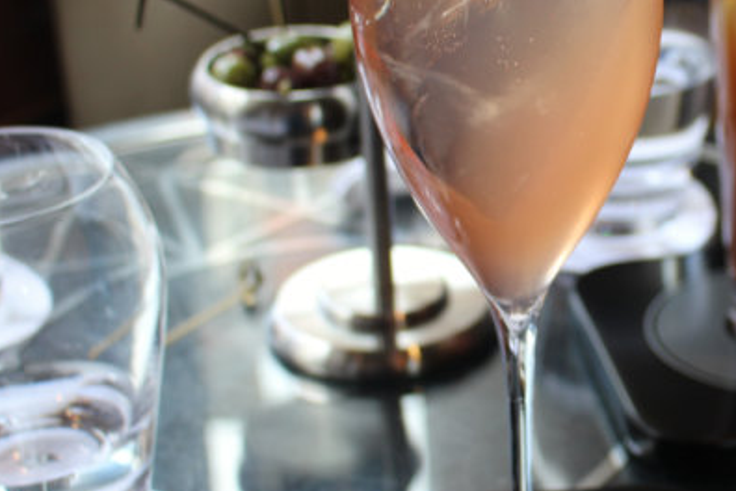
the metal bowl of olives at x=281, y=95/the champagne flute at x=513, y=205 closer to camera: champagne flute
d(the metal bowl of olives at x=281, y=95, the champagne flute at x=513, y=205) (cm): 20
